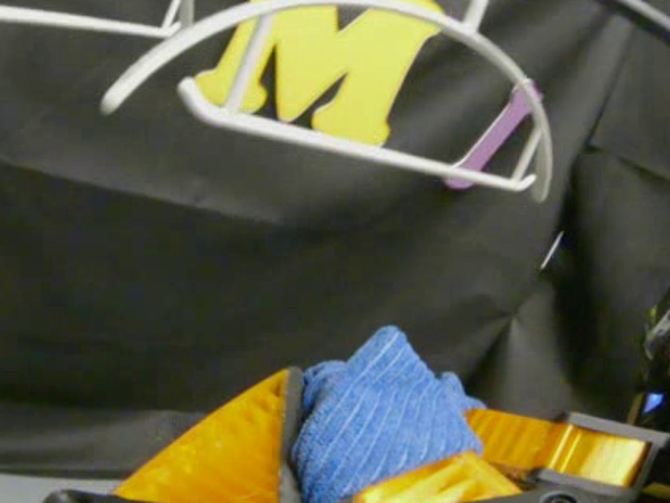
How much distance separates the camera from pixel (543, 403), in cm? 114.6 cm.
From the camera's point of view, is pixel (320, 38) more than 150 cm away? No.
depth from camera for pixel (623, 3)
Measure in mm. 230 mm.
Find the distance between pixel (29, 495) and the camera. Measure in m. 0.923 m.
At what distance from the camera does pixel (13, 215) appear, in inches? 23.1 in.
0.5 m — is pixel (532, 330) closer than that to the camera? No.
